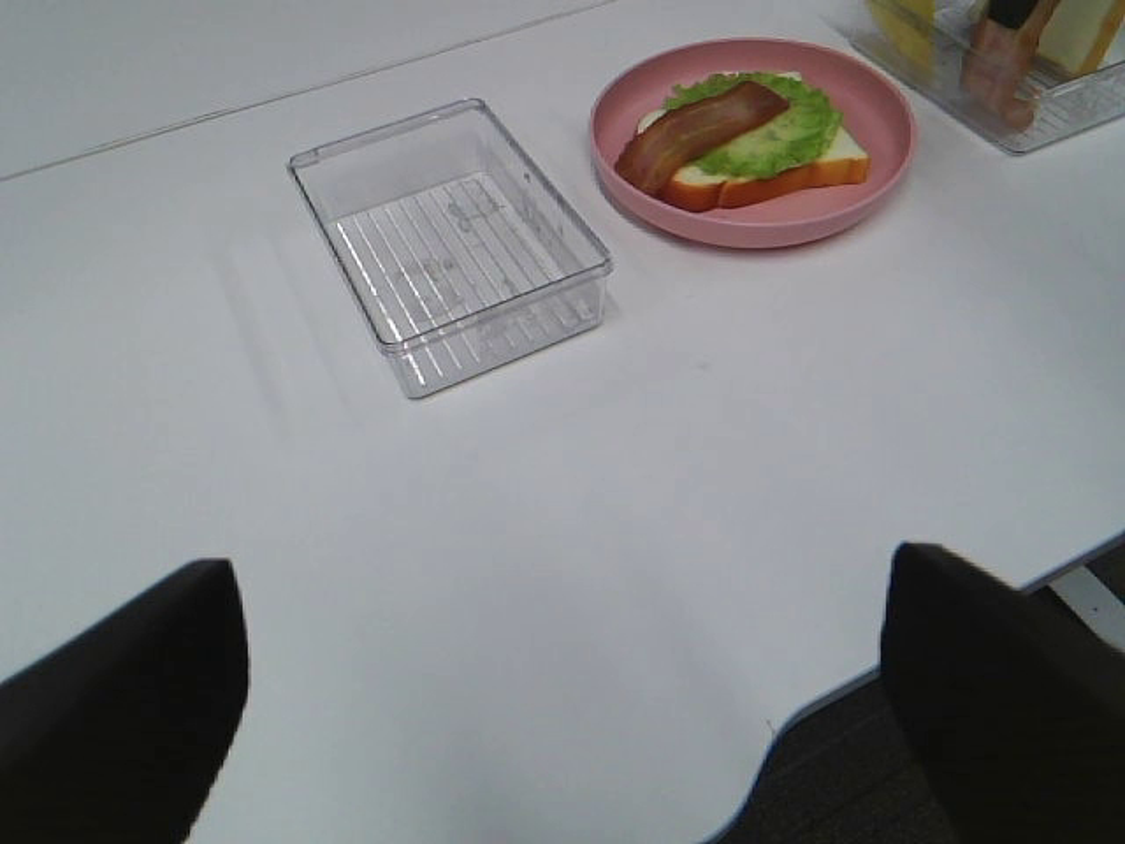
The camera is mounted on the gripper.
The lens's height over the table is 35.9 cm.
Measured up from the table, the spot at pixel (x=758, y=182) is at 2.1 cm.
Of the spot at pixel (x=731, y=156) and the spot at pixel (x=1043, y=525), the spot at pixel (x=731, y=156) is higher.
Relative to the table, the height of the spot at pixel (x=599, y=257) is 4.1 cm.
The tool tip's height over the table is 24.7 cm.
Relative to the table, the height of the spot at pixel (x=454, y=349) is 2.1 cm.
